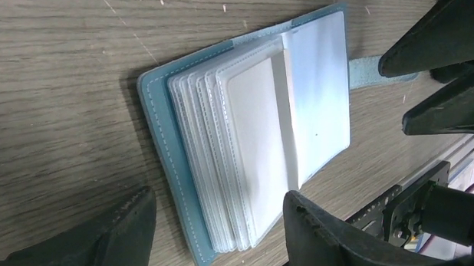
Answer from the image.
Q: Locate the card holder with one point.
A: (160, 127)
